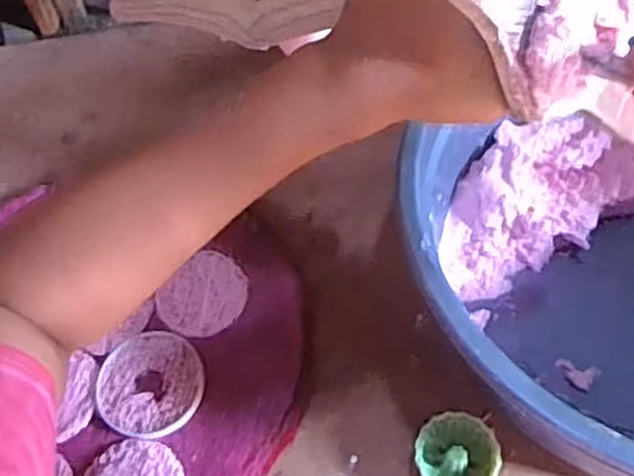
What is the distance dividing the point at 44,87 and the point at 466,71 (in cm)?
61.8

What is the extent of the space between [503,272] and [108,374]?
356 mm

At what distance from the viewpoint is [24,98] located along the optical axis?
2.712 feet

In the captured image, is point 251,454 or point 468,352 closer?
point 468,352

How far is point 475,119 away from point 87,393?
0.422 m

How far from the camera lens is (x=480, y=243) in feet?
2.153

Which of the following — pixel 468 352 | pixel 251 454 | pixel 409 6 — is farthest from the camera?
pixel 251 454

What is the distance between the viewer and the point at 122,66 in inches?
32.98

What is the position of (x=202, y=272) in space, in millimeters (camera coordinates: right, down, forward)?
(-103, 30, 675)

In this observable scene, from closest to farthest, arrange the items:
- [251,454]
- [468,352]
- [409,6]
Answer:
[409,6]
[468,352]
[251,454]

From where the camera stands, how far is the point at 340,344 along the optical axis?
25.59 inches

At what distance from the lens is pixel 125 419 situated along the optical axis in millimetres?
619

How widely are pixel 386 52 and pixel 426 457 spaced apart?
1.115ft

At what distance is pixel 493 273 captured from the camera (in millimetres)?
667

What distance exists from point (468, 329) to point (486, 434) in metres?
0.145

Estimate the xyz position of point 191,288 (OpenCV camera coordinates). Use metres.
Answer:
(-0.112, 0.045, 0.670)

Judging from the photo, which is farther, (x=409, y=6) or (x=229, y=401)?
(x=229, y=401)

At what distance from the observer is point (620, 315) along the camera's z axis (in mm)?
653

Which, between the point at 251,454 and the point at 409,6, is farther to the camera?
the point at 251,454

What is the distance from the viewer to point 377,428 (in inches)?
24.55

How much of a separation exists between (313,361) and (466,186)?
202mm

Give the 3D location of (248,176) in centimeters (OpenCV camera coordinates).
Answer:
(-3.4, -3.1, 36.5)

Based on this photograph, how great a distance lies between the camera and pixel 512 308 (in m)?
0.658
